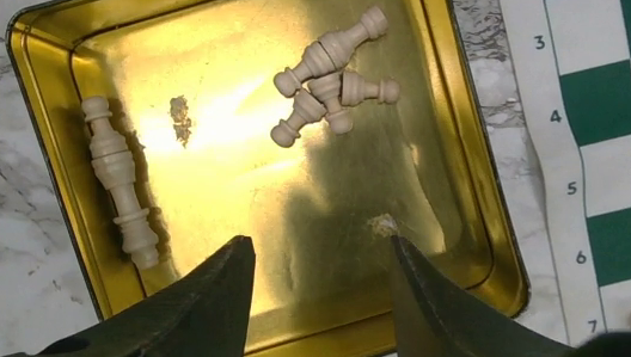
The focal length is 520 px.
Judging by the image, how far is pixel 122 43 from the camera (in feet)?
0.816

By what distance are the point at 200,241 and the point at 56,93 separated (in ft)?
0.299

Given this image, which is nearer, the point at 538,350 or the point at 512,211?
the point at 538,350

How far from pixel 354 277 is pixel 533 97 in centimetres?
12.5

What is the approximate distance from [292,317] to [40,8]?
171mm

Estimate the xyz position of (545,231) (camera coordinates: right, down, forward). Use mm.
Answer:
(116, 27, 254)

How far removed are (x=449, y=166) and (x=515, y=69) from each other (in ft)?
0.188

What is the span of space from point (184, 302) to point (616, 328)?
9.68 inches

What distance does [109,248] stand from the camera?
236 millimetres

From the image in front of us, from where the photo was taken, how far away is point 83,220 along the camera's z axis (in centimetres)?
21.9

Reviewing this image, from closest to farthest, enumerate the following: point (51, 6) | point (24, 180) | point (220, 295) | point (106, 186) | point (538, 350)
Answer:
point (538, 350) → point (220, 295) → point (51, 6) → point (106, 186) → point (24, 180)

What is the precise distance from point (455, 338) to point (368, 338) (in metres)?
0.160

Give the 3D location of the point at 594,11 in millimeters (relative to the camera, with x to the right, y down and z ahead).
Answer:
(136, -82, 244)

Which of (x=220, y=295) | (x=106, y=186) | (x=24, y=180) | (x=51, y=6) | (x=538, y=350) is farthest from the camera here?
(x=24, y=180)

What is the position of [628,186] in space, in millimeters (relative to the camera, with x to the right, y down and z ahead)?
(157, 4, 249)

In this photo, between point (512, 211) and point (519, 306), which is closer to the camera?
point (519, 306)

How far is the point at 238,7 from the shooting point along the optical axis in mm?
247

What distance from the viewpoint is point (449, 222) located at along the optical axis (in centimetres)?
25.2

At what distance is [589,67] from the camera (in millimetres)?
246

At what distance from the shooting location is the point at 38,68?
0.710 feet

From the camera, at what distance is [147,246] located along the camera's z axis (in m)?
0.241

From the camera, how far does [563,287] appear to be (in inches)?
10.02
